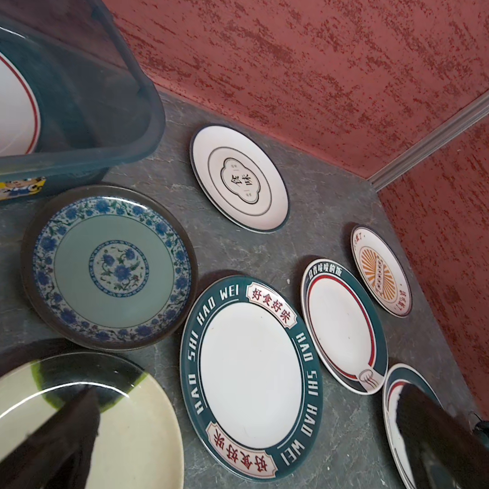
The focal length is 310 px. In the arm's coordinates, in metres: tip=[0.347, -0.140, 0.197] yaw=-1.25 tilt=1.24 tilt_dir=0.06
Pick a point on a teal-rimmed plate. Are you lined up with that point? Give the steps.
Teal-rimmed plate: at (249, 367)
Where the gripper would land if lowered straight down: (84, 458)
Gap right in the picture ≈ 0.140 m
Gap up in the picture ≈ 0.078 m
Picture right, in the arm's axes = (cos(yaw), sin(yaw)) = (cos(-1.25), sin(-1.25)) = (0.315, -0.949)
Picture up, in the arm's axes = (-sin(yaw), cos(yaw)) = (0.949, 0.315)
Move = gap right × picture right + gap up × picture up = 0.140 × (0.315, -0.949) + 0.078 × (0.949, 0.315) = (0.118, -0.108) m
New position = tip + move = (0.347, -0.140) + (0.118, -0.108) = (0.465, -0.248) m
Length of the move = √(0.118² + (-0.108)²) = 0.160 m
Lined up (within 0.02 m)? 0.160 ≥ 0.02, so no
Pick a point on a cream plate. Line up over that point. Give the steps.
Cream plate: at (238, 175)
Where the gripper would land if lowered straight down: (84, 458)
Gap right in the picture ≈ 0.114 m
Gap up in the picture ≈ 0.333 m
Picture right, in the arm's axes = (cos(yaw), sin(yaw)) = (cos(-1.25), sin(-1.25)) = (0.315, -0.949)
Picture up, in the arm's axes = (-sin(yaw), cos(yaw)) = (0.949, 0.315)
Move = gap right × picture right + gap up × picture up = 0.114 × (0.315, -0.949) + 0.333 × (0.949, 0.315) = (0.352, -0.003) m
New position = tip + move = (0.347, -0.140) + (0.352, -0.003) = (0.699, -0.143) m
Length of the move = √(0.352² + (-0.003)²) = 0.352 m
Already lined up (within 0.02 m)? 0.352 ≥ 0.02, so no
